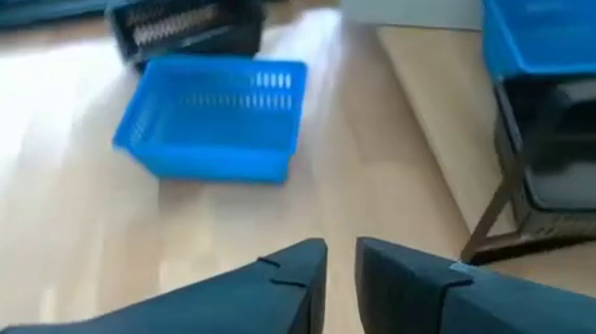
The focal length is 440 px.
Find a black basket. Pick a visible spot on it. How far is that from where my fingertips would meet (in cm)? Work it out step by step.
Where the fingertips would meet: at (343, 262), depth ≈ 11.0 cm
Black basket: at (200, 19), depth ≈ 56.9 cm
Forward = object depth − fingertip depth = 56.9 − 11.0 = 45.9 cm
Right of the fingertips ≈ -14.4 cm
Down from the fingertips ≈ -23.7 cm
Distance = √(forward² + right² + down²) = √(45.9² + (-14.4)² + (-23.7)²) = 53.6 cm
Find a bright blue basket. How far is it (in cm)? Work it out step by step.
Position in the image: (209, 125)
Edge pixels: (205, 178), (213, 57)
Span in the image = √((213 − 205)² + (178 − 57)²) = 121 px
Real span ≈ 12.1 cm
Distance = focal length × real span ÷ span in the image = 440 × 12.1 ÷ 121 = 44.0 cm
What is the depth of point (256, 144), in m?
0.441
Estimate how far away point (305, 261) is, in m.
0.081
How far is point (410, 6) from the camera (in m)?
0.452
